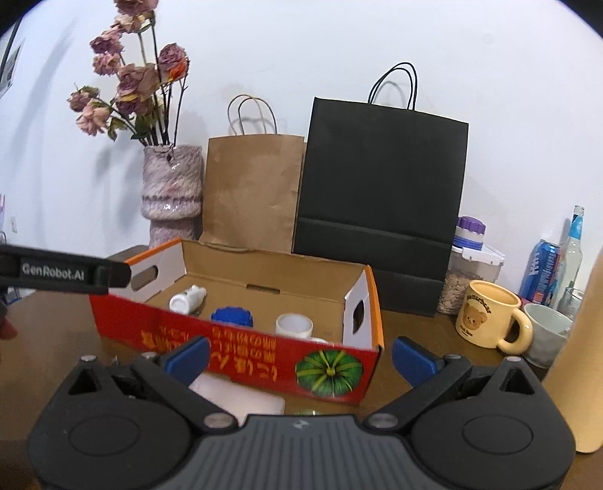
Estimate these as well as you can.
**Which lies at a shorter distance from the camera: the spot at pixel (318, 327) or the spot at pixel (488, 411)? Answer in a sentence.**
Between the spot at pixel (488, 411) and the spot at pixel (318, 327), the nearer to the camera turns out to be the spot at pixel (488, 411).

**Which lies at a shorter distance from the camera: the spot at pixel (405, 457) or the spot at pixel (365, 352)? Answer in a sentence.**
Between the spot at pixel (365, 352) and the spot at pixel (405, 457), the nearer to the camera turns out to be the spot at pixel (405, 457).

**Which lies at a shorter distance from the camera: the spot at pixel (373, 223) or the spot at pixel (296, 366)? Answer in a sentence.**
Between the spot at pixel (296, 366) and the spot at pixel (373, 223), the nearer to the camera turns out to be the spot at pixel (296, 366).

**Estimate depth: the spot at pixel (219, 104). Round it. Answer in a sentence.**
From where the picture was taken, the spot at pixel (219, 104) is about 51cm away.

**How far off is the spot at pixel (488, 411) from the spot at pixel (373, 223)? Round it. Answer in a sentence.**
The direct distance between the spot at pixel (373, 223) and the spot at pixel (488, 411) works out to 39cm.

